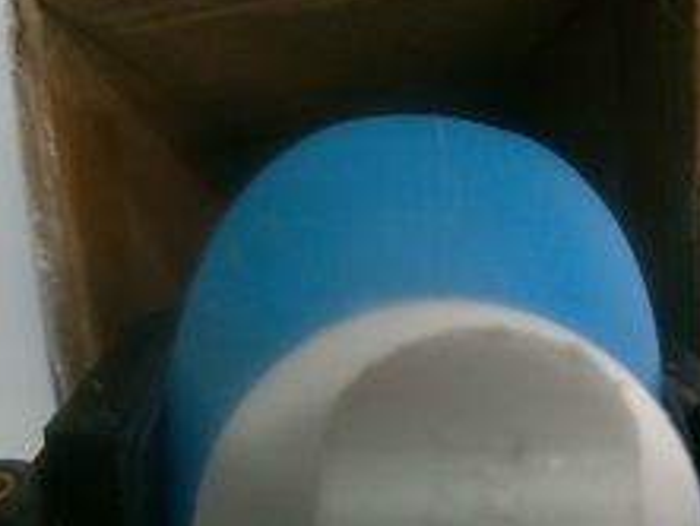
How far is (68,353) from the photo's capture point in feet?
0.297

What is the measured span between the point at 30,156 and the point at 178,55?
41 mm

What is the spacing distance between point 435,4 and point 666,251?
0.200 feet

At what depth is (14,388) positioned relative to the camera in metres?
0.281

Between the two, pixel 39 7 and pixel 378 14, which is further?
pixel 378 14

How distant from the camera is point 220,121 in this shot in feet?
0.621

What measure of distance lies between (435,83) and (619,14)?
65 mm

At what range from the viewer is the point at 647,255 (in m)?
0.100

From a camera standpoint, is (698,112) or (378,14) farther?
(378,14)

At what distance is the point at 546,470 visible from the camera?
56mm

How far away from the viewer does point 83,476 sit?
6.9cm

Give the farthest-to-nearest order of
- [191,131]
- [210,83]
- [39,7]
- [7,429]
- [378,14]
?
[7,429] → [191,131] → [210,83] → [378,14] → [39,7]

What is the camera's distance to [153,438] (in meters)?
0.076

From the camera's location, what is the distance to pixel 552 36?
157 millimetres

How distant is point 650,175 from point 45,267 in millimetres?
96

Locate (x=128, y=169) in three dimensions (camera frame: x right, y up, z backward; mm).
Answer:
(-42, 18, -129)

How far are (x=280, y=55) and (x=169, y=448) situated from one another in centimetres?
9.0

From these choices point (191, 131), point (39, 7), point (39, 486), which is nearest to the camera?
point (39, 486)

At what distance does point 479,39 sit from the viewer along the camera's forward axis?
151 mm

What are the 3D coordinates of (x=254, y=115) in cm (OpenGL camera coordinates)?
(-2.6, 4.0, -19.1)

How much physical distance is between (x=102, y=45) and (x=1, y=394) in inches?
8.49

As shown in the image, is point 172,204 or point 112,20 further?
point 172,204

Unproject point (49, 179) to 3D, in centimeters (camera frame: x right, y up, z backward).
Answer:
(-4.5, 1.2, -10.1)
